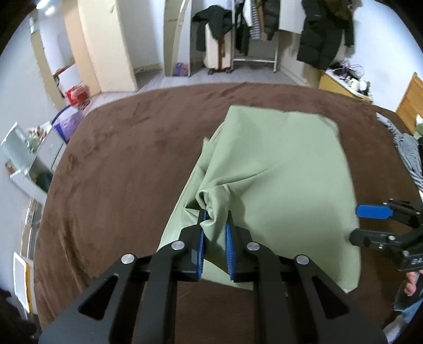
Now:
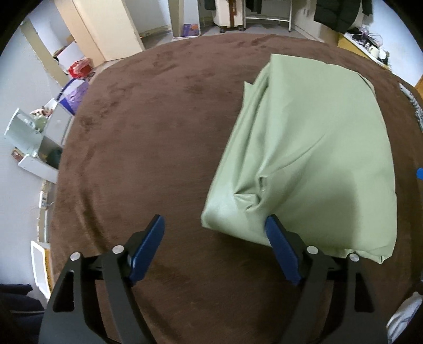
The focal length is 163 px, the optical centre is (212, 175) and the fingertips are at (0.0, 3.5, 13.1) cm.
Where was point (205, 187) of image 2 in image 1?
[160, 229]
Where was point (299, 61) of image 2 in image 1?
[256, 112]
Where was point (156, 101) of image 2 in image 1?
[130, 151]
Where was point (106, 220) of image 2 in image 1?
[82, 246]
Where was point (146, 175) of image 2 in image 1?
[115, 215]
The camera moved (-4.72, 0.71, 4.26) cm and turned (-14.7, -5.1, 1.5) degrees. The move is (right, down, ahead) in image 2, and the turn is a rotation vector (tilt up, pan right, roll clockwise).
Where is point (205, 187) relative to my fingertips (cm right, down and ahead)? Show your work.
Same point in image 1: (160, 229)
Lens distortion: too large to triangulate
Depth ≈ 19.5 cm
Right of the camera = (x - centre x) · depth / focal length = (205 - 212) · 19.5 / 163 = -0.8 cm
Down from the camera = (y - centre y) · depth / focal length = (187 - 175) · 19.5 / 163 = 1.4 cm
Offset = (right, down, depth) - fingertips = (-0.8, 1.4, 19.5) - (0.0, 3.5, 13.1) = (-0.8, -2.1, 6.4) cm
Between the fingers? no
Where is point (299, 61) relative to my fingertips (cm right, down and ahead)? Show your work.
Same point in image 1: (256, 112)
Lens distortion: too large to triangulate
Depth ≈ 17.1 cm
Right of the camera ≈ 12.7 cm
Down from the camera ≈ -16.8 cm
Offset = (right, down, depth) - fingertips = (12.7, -16.8, 17.1) - (0.0, 3.5, 13.1) = (12.7, -20.3, 4.0) cm
Between the fingers? no
